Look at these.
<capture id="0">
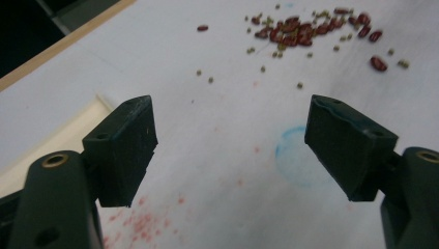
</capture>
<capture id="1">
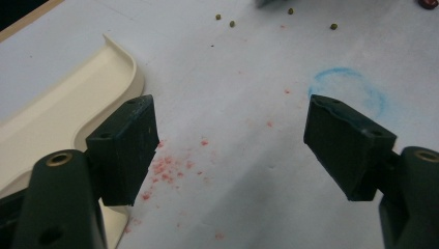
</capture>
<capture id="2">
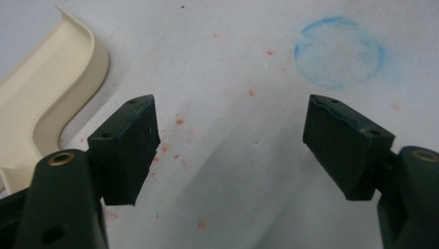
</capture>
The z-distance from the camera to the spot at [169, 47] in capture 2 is 16.1 centimeters.
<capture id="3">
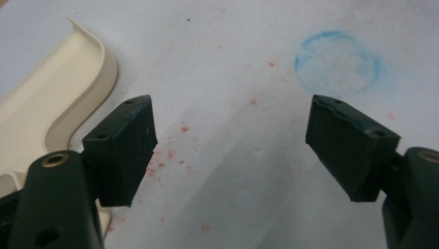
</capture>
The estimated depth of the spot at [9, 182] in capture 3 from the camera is 14.9 centimeters.
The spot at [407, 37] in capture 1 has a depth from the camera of 16.1 centimeters.
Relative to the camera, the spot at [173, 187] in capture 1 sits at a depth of 14.3 centimeters.
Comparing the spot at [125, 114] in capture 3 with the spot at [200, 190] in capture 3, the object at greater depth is the spot at [200, 190] in capture 3.
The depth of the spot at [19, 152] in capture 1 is 18.7 centimeters.
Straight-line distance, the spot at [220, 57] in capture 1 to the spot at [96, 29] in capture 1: 17.2 centimeters.
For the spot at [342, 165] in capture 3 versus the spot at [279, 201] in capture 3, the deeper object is the spot at [279, 201] in capture 3.
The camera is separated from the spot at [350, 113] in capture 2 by 8.0 centimeters.
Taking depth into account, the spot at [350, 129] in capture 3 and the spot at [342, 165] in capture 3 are 1.4 centimeters apart.
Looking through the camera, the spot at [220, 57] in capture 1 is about 19.4 centimeters away.
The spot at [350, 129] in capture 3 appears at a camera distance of 7.7 centimeters.
